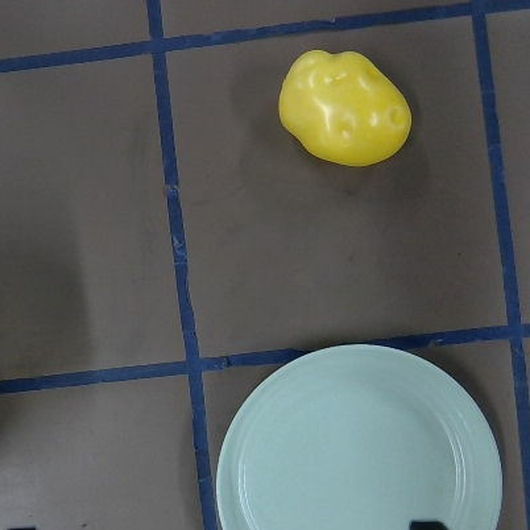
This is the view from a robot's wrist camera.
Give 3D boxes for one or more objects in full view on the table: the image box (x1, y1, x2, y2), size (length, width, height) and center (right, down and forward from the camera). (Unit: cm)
- yellow bell pepper: [278, 50, 411, 166], [8.9, 6.5, 4.9], [5.0, -10.4, 45.3] cm

